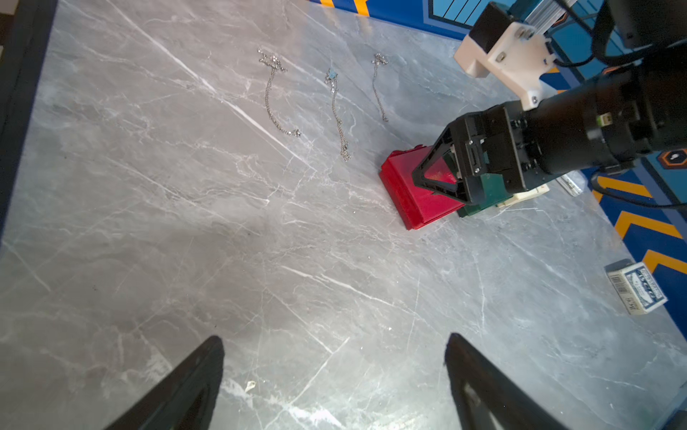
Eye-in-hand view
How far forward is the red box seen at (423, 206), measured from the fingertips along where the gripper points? 18.9 cm forward.
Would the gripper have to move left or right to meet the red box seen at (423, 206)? Looks like right.
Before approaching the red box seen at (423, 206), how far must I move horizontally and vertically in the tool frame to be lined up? Move 10.1 cm right and 3.4 cm down.
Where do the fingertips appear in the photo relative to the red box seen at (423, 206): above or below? The fingertips appear below the red box seen at (423, 206) in the photo.
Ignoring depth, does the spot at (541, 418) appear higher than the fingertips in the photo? No.
